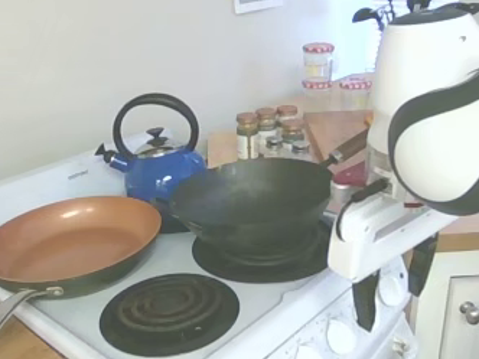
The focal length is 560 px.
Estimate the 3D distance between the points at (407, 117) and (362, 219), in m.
0.143
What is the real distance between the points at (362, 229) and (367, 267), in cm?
5.2
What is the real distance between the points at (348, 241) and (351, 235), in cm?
0.8
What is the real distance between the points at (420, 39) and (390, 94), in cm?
5.7
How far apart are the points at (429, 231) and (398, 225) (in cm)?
6.4
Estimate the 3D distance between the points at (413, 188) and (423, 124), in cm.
5.2
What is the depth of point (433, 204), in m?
0.439
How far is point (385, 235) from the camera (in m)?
0.579
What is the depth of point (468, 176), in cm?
40.6
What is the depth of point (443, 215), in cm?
63.7
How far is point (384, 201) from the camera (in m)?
0.568
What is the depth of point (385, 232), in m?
0.579
